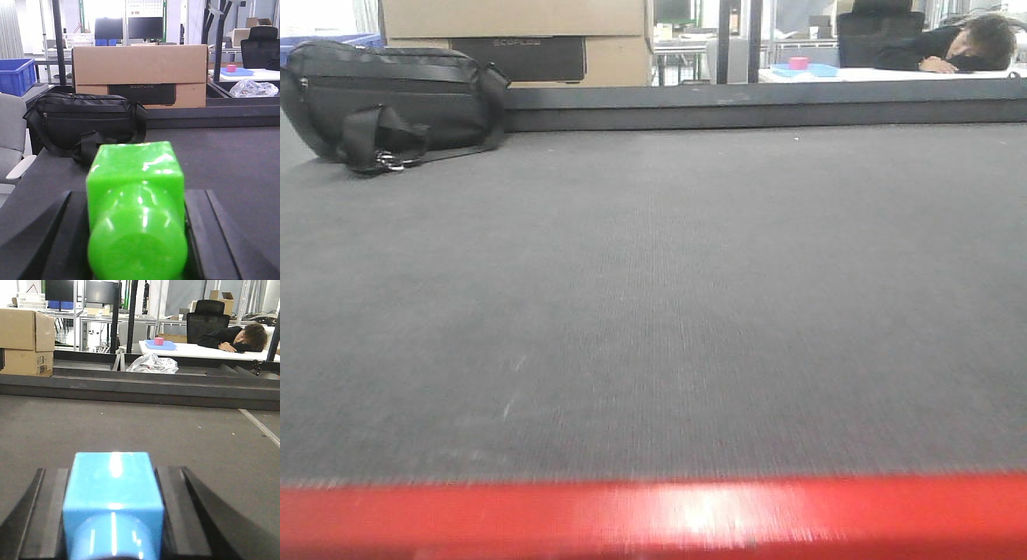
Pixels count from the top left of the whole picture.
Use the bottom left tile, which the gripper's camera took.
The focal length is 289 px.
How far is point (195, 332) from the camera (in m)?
2.810
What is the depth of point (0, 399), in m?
0.964
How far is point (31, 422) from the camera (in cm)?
81.5
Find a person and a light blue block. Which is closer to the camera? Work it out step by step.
Person: at (230, 335), depth ~ 226.6 cm
Light blue block: at (112, 495), depth ~ 8.8 cm
Comparison: 8.8 < 226.6
Closer to the camera: light blue block
